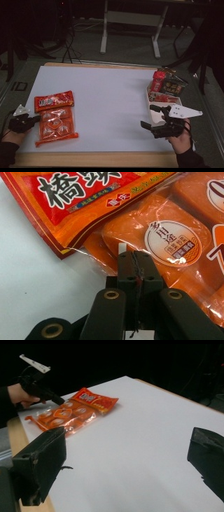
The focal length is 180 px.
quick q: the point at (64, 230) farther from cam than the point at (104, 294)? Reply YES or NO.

YES

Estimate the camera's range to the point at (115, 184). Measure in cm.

15 centimetres

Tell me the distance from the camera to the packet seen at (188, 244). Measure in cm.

11 centimetres

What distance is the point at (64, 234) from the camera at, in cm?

12 centimetres

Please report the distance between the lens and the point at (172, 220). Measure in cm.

12 centimetres

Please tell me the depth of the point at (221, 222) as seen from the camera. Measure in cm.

12 centimetres

